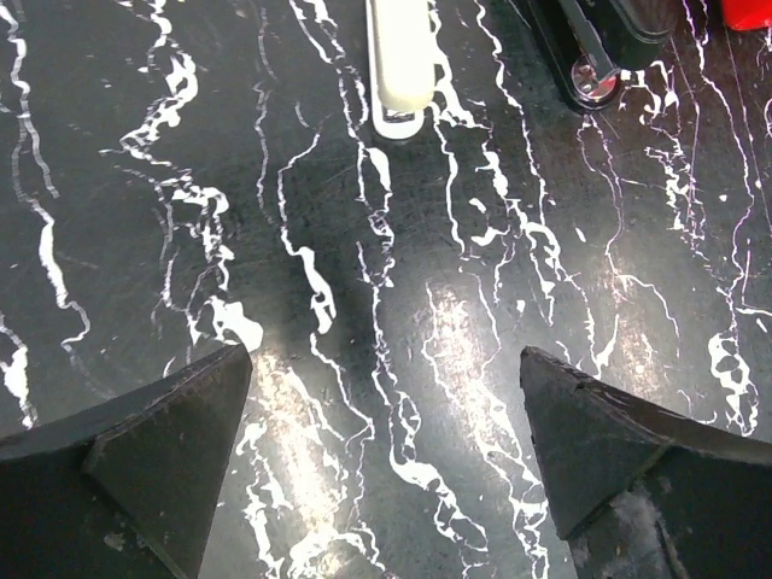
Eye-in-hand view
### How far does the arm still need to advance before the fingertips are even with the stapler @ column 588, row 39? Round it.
The approach-axis offset between the TCP and the stapler @ column 588, row 39 is 20 centimetres.

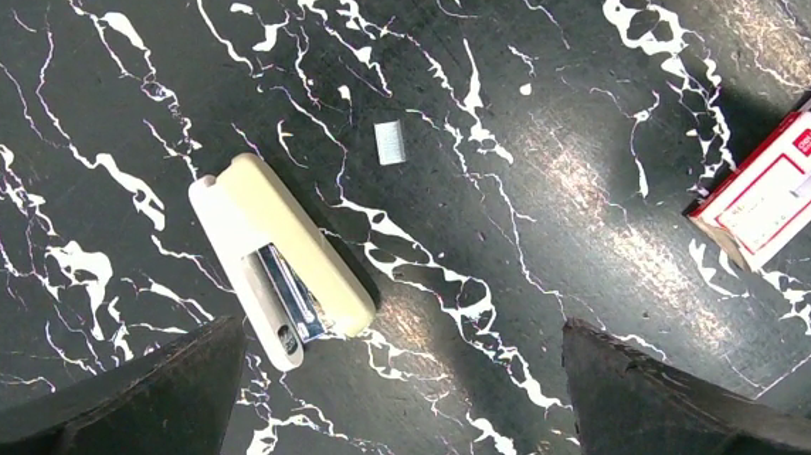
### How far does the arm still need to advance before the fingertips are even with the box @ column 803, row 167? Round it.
The approach-axis offset between the TCP and the box @ column 803, row 167 is 12 centimetres.

